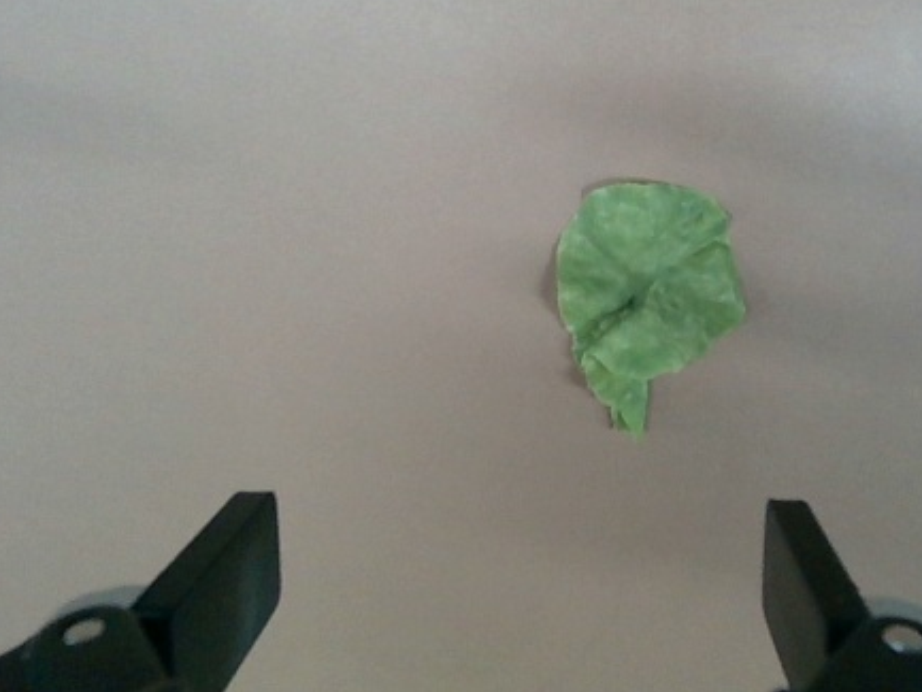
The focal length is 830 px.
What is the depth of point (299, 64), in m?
0.434
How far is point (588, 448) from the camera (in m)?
0.499
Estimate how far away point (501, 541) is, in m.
0.512
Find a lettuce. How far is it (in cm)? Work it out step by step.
Pixel: (646, 294)
Endpoints: (560, 319), (740, 285)
Span in the image = √((740 − 560)² + (319 − 285)²) = 183 px
Real span ≈ 10.4 cm
Depth = focal length × real span / span in the image = 830 × 10.4 / 183 = 47.2 cm
